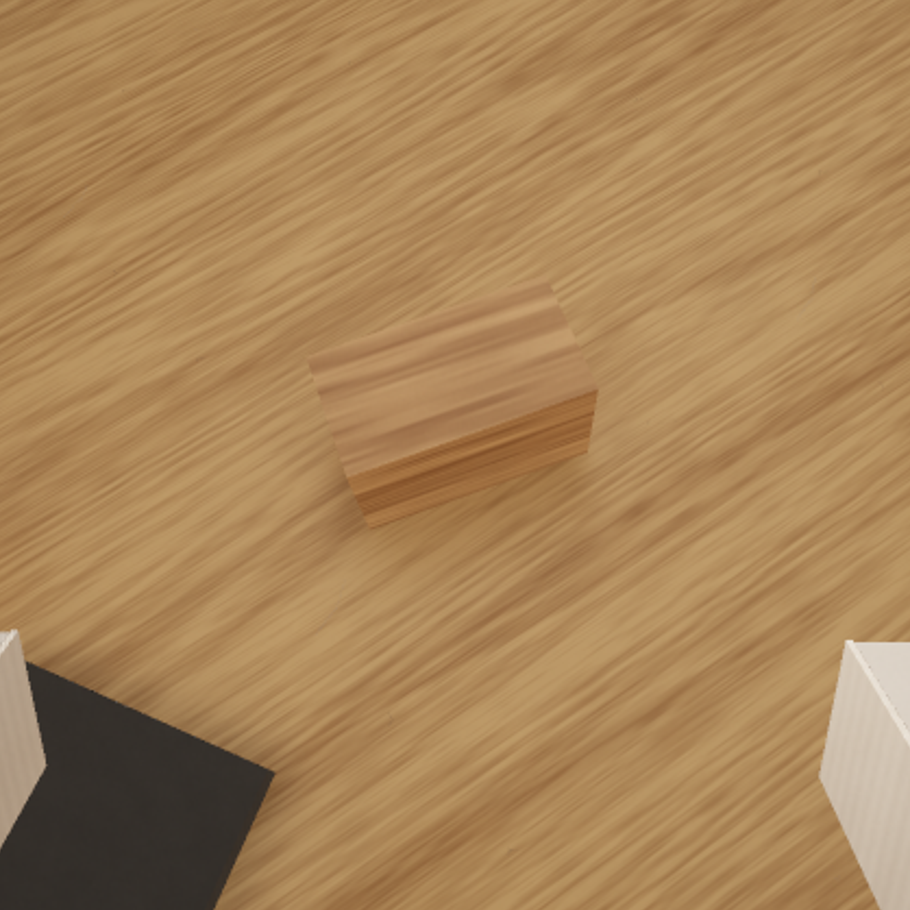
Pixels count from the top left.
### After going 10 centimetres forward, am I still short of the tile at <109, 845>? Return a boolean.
False

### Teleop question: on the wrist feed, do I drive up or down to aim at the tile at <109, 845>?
down

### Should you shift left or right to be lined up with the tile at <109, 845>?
left

